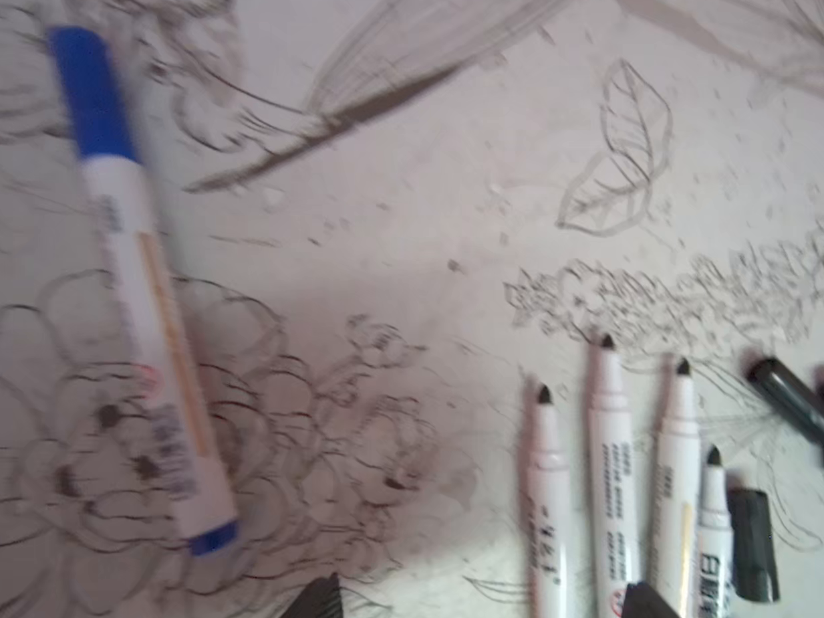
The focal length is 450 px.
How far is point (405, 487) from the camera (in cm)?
14.4
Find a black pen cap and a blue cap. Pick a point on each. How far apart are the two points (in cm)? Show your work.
Black pen cap: at (782, 388), depth ≈ 16.2 cm
Blue cap: at (101, 132), depth ≈ 12.2 cm
Offset across the image ≈ 22.2 cm
Depth offset = 16.2 - 12.2 = 4.0 cm
Distance = √(offset across the image² + depth offset²) = √(22.2² + 4.0²) = 22.6 cm
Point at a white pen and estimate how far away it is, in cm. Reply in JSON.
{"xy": [613, 505], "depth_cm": 14.6}
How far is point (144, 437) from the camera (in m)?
0.13
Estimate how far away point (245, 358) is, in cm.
13.6
